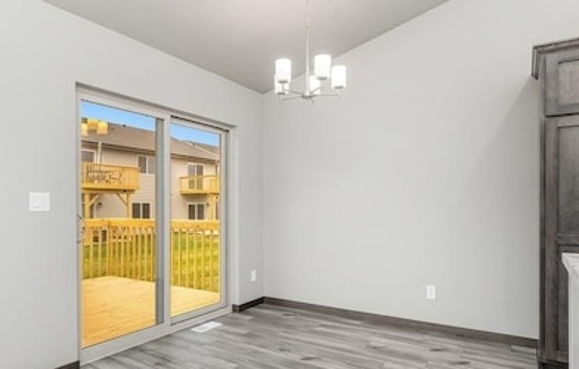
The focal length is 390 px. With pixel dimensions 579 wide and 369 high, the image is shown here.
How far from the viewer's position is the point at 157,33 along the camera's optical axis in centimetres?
333

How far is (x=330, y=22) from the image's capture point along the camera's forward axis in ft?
12.3

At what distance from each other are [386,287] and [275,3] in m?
2.82

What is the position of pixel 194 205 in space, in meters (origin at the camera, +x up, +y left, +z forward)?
(-0.24, 1.03, 4.15)

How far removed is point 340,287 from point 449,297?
1085 millimetres

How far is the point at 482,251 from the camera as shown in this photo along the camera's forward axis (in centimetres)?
358

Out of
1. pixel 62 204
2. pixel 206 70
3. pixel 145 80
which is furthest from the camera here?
pixel 206 70

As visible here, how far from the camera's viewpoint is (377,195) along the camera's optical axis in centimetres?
406

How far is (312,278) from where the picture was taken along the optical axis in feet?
14.5

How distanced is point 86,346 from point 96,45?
2.34 m

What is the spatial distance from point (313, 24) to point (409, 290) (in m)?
2.68

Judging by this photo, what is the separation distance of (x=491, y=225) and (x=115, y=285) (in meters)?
4.05

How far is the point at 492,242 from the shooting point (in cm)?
353

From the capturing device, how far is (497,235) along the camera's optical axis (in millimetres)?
3515

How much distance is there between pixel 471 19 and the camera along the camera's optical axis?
12.1ft

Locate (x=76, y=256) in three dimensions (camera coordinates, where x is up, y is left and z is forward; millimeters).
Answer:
(-539, 1594, 2826)

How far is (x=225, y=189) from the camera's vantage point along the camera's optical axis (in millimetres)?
4457

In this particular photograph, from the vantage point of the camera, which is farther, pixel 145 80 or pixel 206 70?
pixel 206 70

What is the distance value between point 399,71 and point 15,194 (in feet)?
11.3

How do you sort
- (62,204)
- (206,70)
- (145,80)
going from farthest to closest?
(206,70), (145,80), (62,204)

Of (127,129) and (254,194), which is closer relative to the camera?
(127,129)

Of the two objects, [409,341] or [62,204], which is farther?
[409,341]

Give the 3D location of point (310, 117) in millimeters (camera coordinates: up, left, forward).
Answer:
(739, -227, 4500)
